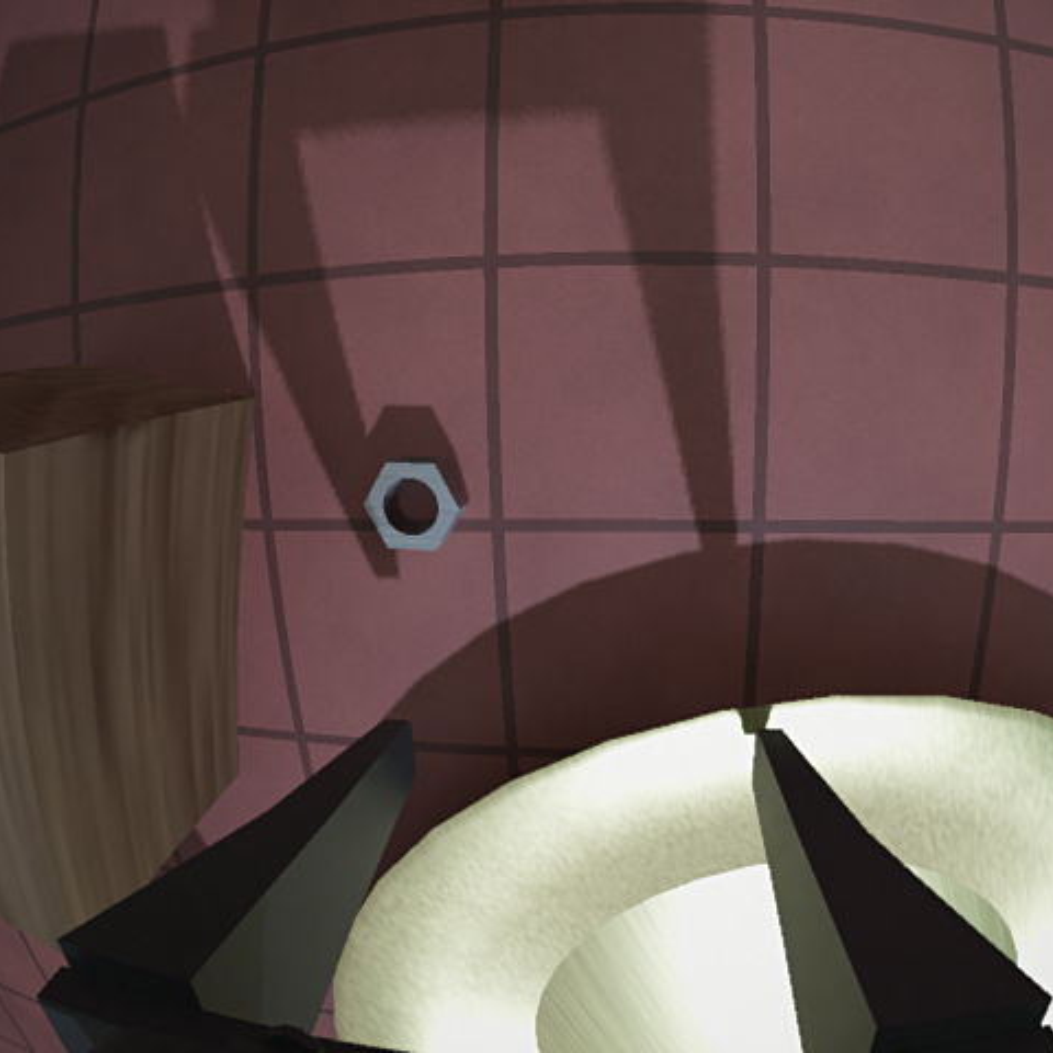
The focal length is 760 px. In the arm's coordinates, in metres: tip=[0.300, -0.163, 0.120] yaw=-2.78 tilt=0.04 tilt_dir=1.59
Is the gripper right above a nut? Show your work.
Nut: at (391, 507)
Spot straight below the gripper: (591, 691)
Offset right in the picture ≈ -0.037 m
Offset up in the picture ≈ 0.038 m
Picture right, in the arm's axes = (cos(yaw), sin(yaw)) = (cos(-2.78), sin(-2.78)) = (-0.935, -0.354)
Picture up, in the arm's axes = (-sin(yaw), cos(yaw)) = (0.354, -0.935)
Move = offset right · picture right + offset up · picture up = -0.037 · (-0.935, -0.354) + 0.038 · (0.354, -0.935) = (0.048, -0.022) m
Target = tip + move = (0.300, -0.163) + (0.048, -0.022) = (0.348, -0.185) m
Length of the move = √(0.048² + (-0.022)²) = 0.053 m
Lined up (within 0.02 m)? 0.053 ≥ 0.02, so no
